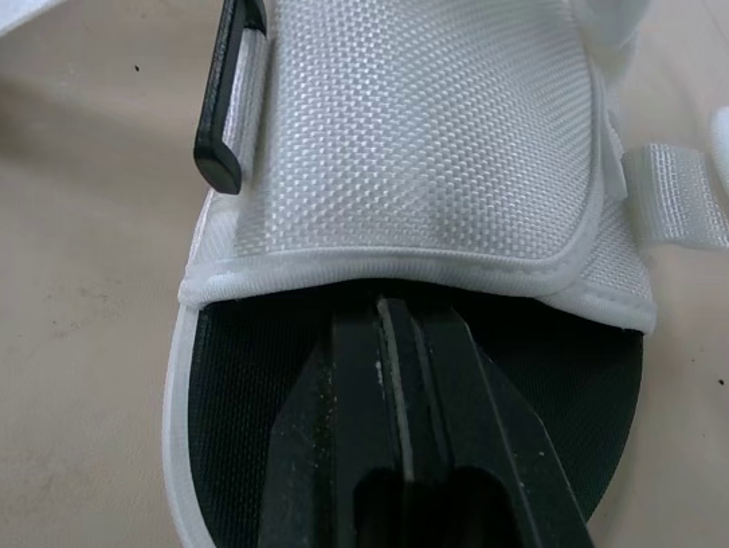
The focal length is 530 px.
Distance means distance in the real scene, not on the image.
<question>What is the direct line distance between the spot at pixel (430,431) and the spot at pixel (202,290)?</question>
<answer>Roughly 5.0 cm</answer>
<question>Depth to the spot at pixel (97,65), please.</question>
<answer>Roughly 14.5 cm</answer>
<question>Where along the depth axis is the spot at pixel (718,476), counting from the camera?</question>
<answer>Roughly 15.2 cm</answer>
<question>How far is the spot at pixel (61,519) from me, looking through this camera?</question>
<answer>Roughly 9.5 cm</answer>
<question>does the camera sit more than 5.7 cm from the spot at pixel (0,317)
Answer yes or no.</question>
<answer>Yes</answer>
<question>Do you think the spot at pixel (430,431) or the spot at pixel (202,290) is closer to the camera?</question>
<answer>The spot at pixel (430,431)</answer>
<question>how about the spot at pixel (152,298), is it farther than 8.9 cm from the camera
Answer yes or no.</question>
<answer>Yes</answer>
